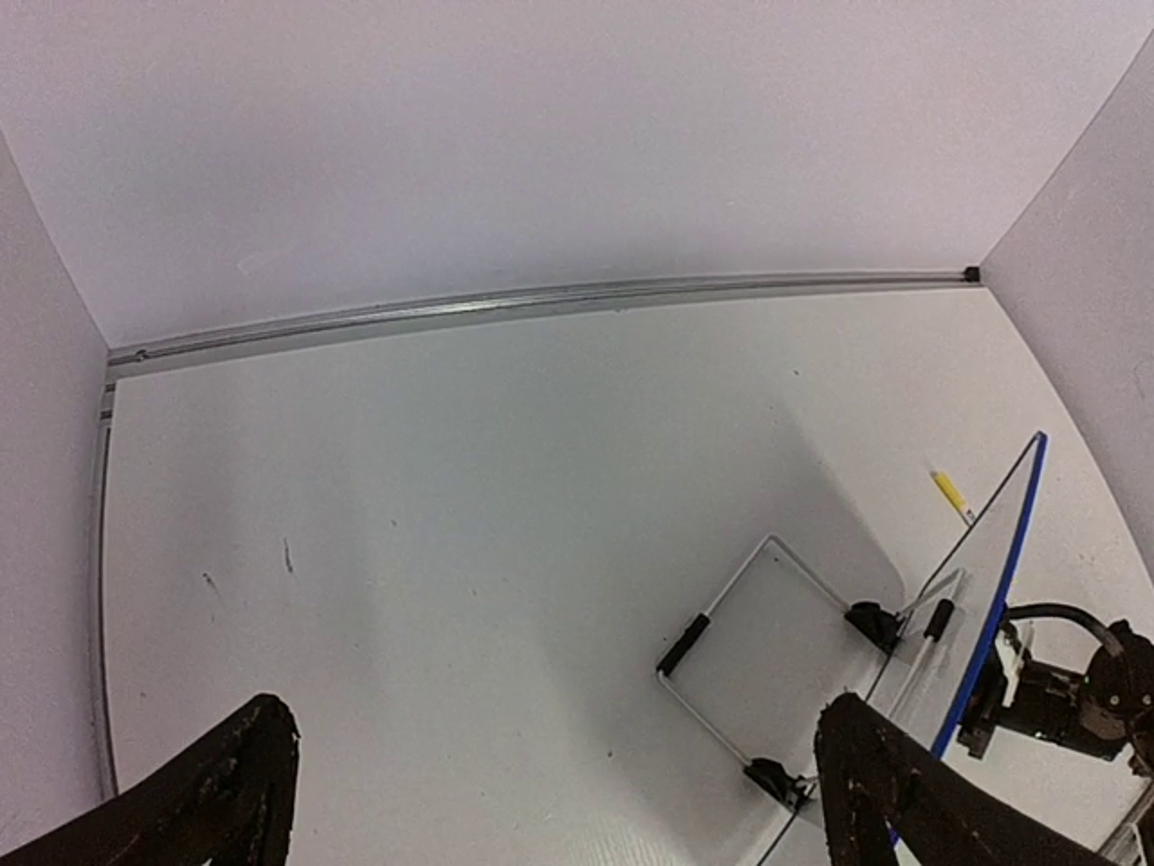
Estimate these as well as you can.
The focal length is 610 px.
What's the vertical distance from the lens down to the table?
about 42.3 centimetres
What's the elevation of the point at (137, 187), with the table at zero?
about 15.9 centimetres
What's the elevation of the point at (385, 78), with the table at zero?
about 21.9 centimetres
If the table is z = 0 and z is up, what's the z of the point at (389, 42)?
about 24.7 centimetres
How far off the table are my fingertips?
about 31.7 centimetres
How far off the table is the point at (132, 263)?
about 8.5 centimetres
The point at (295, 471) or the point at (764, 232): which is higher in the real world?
the point at (764, 232)
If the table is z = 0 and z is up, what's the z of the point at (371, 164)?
about 14.6 centimetres
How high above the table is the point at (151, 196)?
about 14.8 centimetres
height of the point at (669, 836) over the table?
about 0.0 centimetres
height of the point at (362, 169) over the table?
about 14.3 centimetres
